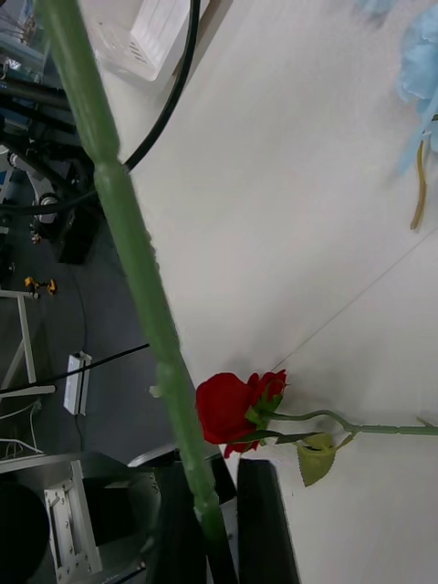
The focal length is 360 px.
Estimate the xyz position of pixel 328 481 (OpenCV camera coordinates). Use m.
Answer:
(0.101, 0.168, 0.317)

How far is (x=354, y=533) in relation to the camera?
0.971 feet

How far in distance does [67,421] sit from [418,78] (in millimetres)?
2897

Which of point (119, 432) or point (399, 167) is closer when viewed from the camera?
point (399, 167)

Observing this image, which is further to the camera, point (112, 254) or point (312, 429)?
point (112, 254)

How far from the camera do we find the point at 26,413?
3119 millimetres

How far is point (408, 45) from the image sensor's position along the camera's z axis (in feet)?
0.708

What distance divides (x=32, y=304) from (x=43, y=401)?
1.002 m

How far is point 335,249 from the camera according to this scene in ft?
1.091

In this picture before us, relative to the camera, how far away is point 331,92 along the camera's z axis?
0.351 metres

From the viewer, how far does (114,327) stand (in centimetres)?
223.2

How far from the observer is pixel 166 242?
1.781 ft

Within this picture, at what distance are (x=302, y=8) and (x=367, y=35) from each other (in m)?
0.104

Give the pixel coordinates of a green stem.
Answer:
(138, 256)

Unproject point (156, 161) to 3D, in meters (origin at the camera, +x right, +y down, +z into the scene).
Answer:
(-0.095, -0.216, 0.587)

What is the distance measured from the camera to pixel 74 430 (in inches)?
99.50

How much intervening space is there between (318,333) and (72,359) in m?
2.462

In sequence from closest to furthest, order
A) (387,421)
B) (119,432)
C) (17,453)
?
1. (387,421)
2. (119,432)
3. (17,453)
